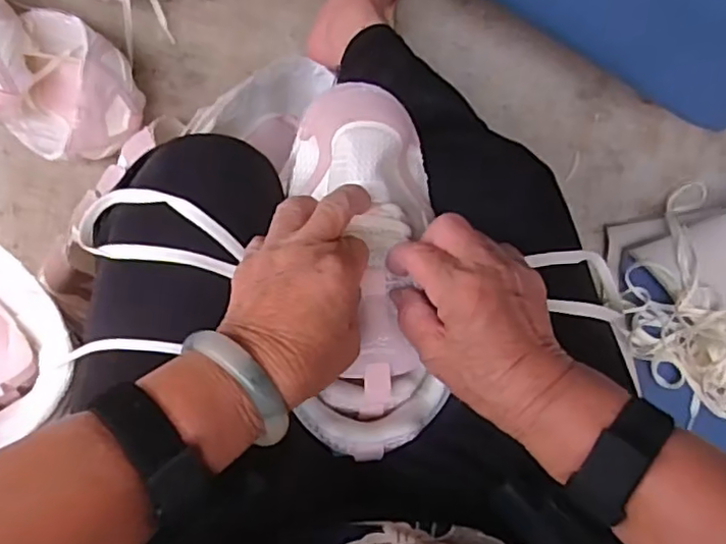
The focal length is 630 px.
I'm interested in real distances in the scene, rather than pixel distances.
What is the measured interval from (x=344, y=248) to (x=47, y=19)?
0.575 m

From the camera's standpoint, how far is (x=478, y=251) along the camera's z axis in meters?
0.333

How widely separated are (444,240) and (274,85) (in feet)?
1.372

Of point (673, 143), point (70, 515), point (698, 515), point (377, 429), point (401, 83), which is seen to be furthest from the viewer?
point (673, 143)

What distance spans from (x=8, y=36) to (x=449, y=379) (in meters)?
0.606

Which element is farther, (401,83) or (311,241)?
(401,83)

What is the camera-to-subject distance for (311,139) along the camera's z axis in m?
0.423

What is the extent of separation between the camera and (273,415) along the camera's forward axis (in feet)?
0.974

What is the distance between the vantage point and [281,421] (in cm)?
30.5

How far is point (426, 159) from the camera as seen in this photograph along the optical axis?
456mm

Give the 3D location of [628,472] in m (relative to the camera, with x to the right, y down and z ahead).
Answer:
(0.116, 0.087, 0.277)

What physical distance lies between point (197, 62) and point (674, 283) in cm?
64.9

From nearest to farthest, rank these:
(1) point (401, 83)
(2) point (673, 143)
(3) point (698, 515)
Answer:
1. (3) point (698, 515)
2. (1) point (401, 83)
3. (2) point (673, 143)

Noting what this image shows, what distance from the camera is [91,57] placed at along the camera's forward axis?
66.5 centimetres

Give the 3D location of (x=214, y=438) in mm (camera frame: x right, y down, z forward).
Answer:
(-64, 72, 275)

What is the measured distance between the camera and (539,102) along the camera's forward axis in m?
0.823

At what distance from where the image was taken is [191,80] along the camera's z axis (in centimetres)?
80.0

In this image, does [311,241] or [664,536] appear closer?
[664,536]

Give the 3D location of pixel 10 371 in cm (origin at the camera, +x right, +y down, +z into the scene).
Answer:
(-28.0, 7.9, 50.4)

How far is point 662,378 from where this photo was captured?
2.558ft

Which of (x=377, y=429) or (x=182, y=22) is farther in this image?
(x=182, y=22)

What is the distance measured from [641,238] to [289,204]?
581 millimetres

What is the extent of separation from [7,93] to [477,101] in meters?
0.548
